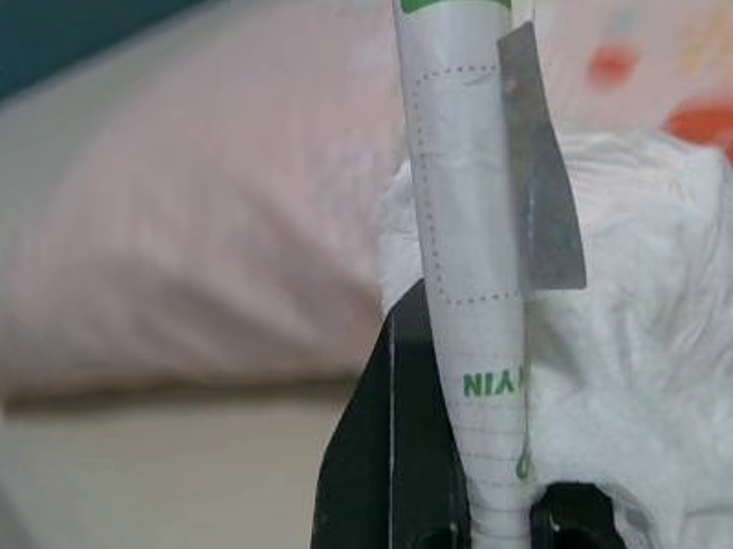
Order pixel [206, 284] and the green-printed wrapper near [462, 229] by distance to the camera: which is closest? Format: JSON
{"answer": "green-printed wrapper near [462, 229]"}
